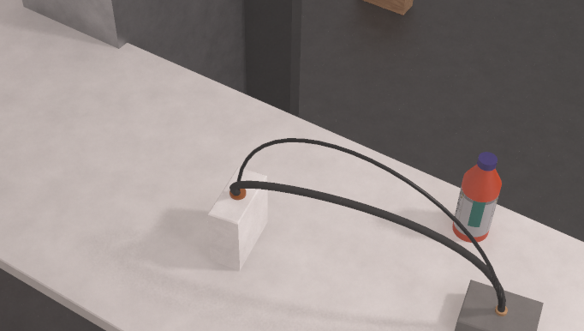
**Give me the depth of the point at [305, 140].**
1.20 metres.

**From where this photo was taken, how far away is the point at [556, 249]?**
1.45 metres.

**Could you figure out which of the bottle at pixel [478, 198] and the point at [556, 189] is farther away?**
The point at [556, 189].

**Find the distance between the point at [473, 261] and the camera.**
1.23 metres.

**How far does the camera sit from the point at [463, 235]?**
1.45 metres.

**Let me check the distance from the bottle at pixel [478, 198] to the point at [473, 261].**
0.18 metres.

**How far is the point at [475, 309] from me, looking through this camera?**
1.31 metres.

